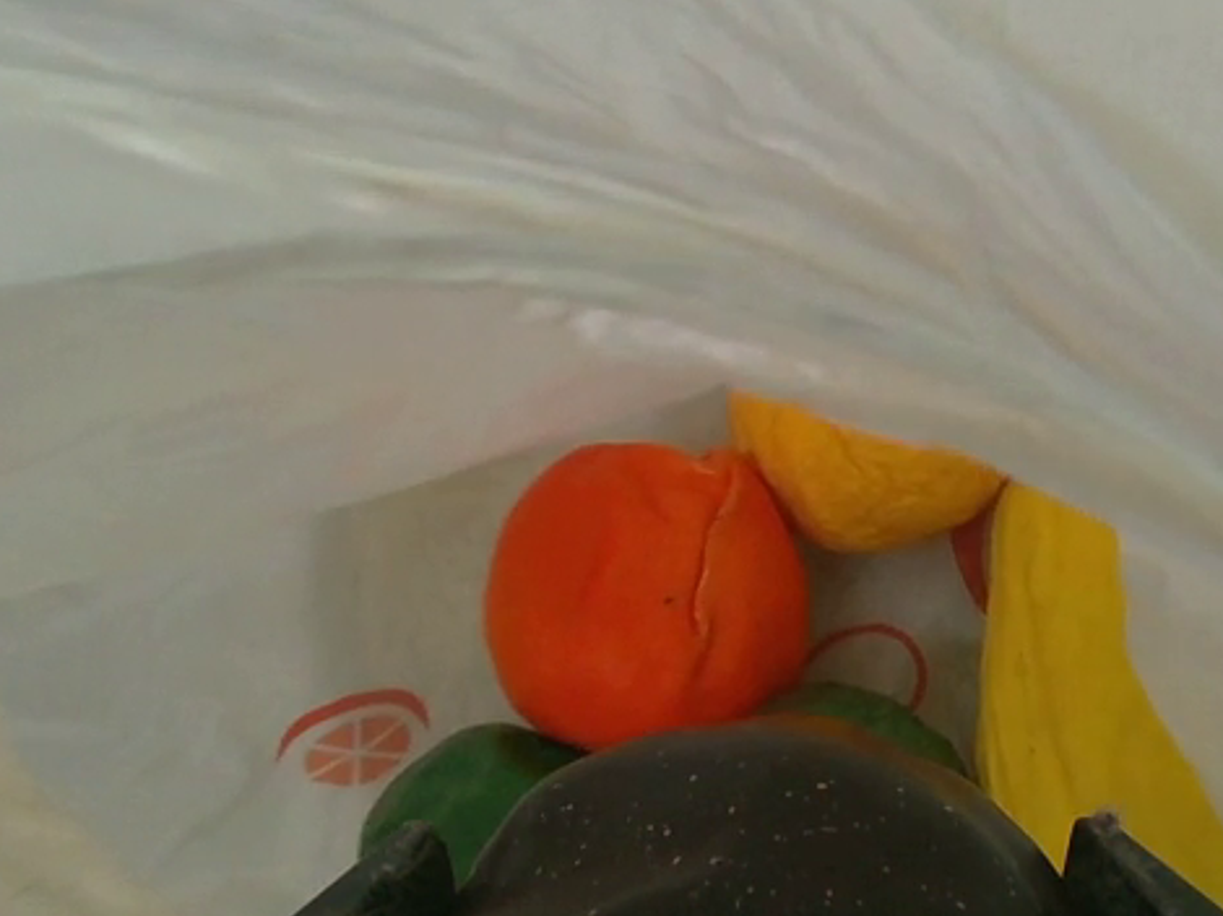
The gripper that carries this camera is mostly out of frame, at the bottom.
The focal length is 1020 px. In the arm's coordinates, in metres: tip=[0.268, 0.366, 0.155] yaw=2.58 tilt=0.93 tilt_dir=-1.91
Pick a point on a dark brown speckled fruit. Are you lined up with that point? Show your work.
Dark brown speckled fruit: at (763, 912)
Going straight down, the gripper lands at: (757, 880)
Gap right in the picture: about 0.006 m
Gap up in the picture: about -0.003 m
Picture right, in the arm's axes = (cos(yaw), sin(yaw)) = (cos(2.58), sin(2.58)) = (-0.846, 0.533)
Picture up, in the arm's axes = (-sin(yaw), cos(yaw)) = (-0.533, -0.846)
Move = gap right * picture right + gap up * picture up = 0.006 * (-0.846, 0.533) + (-0.003) * (-0.533, -0.846) = (-0.003, 0.006) m
Goal = tip + move = (0.268, 0.366) + (-0.003, 0.006) = (0.265, 0.372) m
Distance to move = sqrt((-0.003)^2 + 0.006^2) = 0.007 m
Lined up (within 0.02 m)? 0.007 < 0.02, so yes
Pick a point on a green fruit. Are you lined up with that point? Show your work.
Green fruit: at (451, 794)
Going straight down, the gripper lands at: (757, 880)
Gap right in the picture: about -0.090 m
Gap up in the picture: about 0.026 m
Picture right, in the arm's axes = (cos(yaw), sin(yaw)) = (cos(2.58), sin(2.58)) = (-0.846, 0.533)
Picture up, in the arm's axes = (-sin(yaw), cos(yaw)) = (-0.533, -0.846)
Move = gap right * picture right + gap up * picture up = -0.090 * (-0.846, 0.533) + 0.026 * (-0.533, -0.846) = (0.062, -0.070) m
Goal = tip + move = (0.268, 0.366) + (0.062, -0.070) = (0.330, 0.296) m
Distance to move = sqrt(0.062^2 + (-0.070)^2) = 0.094 m
Lined up (within 0.02 m)? 0.094 >= 0.02, so no
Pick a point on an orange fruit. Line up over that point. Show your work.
Orange fruit: at (644, 586)
Going straight down, the gripper lands at: (757, 880)
Gap right in the picture: about -0.047 m
Gap up in the picture: about 0.063 m
Picture right, in the arm's axes = (cos(yaw), sin(yaw)) = (cos(2.58), sin(2.58)) = (-0.846, 0.533)
Picture up, in the arm's axes = (-sin(yaw), cos(yaw)) = (-0.533, -0.846)
Move = gap right * picture right + gap up * picture up = -0.047 * (-0.846, 0.533) + 0.063 * (-0.533, -0.846) = (0.006, -0.078) m
Goal = tip + move = (0.268, 0.366) + (0.006, -0.078) = (0.274, 0.288) m
Distance to move = sqrt(0.006^2 + (-0.078)^2) = 0.078 m
Lined up before the move (within 0.02 m)? 0.078 >= 0.02, so no
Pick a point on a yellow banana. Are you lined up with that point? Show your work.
Yellow banana: at (1075, 688)
Going straight down, the gripper lands at: (757, 880)
Gap right in the picture: about 0.032 m
Gap up in the picture: about 0.045 m
Picture right, in the arm's axes = (cos(yaw), sin(yaw)) = (cos(2.58), sin(2.58)) = (-0.846, 0.533)
Picture up, in the arm's axes = (-sin(yaw), cos(yaw)) = (-0.533, -0.846)
Move = gap right * picture right + gap up * picture up = 0.032 * (-0.846, 0.533) + 0.045 * (-0.533, -0.846) = (-0.051, -0.021) m
Goal = tip + move = (0.268, 0.366) + (-0.051, -0.021) = (0.217, 0.345) m
Distance to move = sqrt((-0.051)^2 + (-0.021)^2) = 0.055 m
Lined up (within 0.02 m)? 0.055 >= 0.02, so no
